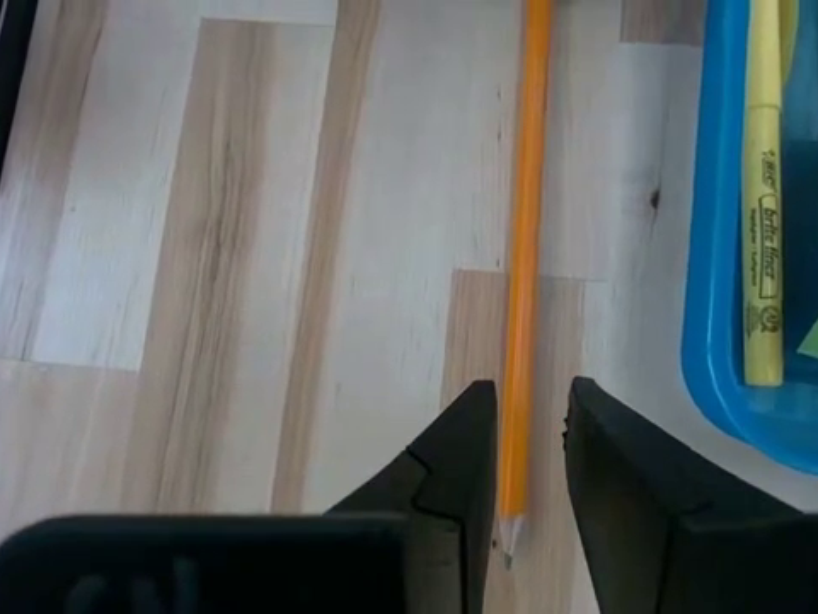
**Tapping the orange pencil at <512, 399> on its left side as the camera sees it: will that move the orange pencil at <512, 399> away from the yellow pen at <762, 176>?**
no

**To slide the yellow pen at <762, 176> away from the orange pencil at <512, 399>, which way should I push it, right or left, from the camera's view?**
right

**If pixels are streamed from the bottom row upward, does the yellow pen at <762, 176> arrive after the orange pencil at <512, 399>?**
yes

